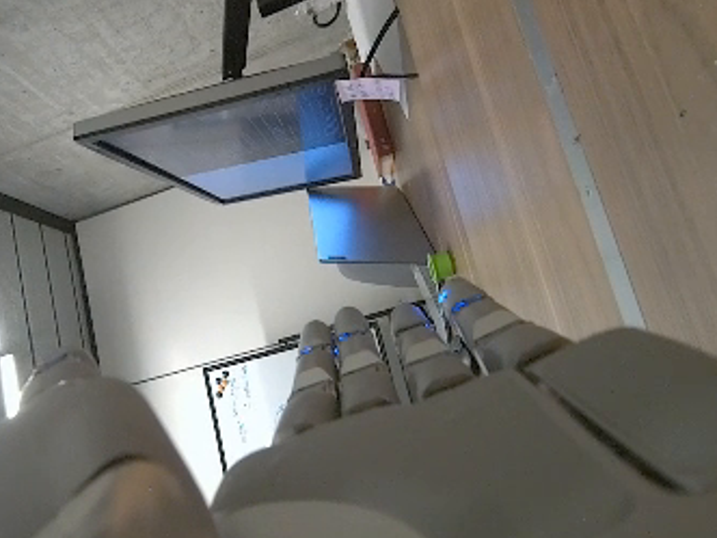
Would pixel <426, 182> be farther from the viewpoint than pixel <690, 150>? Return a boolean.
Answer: true
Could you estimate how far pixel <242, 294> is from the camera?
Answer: Somewhere near 7.6 ft.
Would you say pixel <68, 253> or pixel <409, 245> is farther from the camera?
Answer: It would be pixel <68, 253>.
